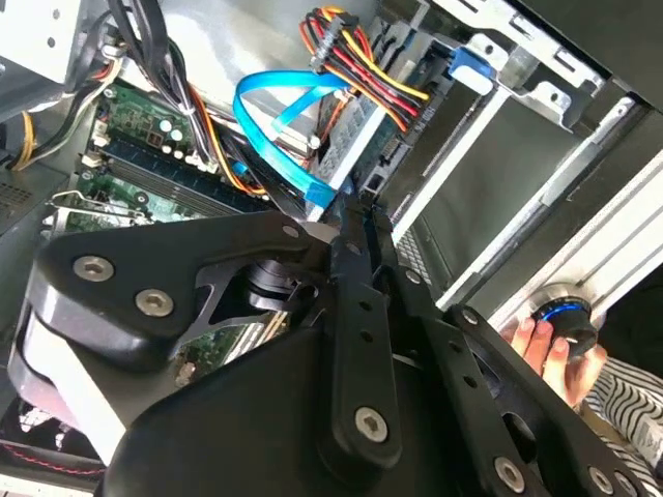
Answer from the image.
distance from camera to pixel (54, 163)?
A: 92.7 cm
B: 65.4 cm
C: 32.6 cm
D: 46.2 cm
C
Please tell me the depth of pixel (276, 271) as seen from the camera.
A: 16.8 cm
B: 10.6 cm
B
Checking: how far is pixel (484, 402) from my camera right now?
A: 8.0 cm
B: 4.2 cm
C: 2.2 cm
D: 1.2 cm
A
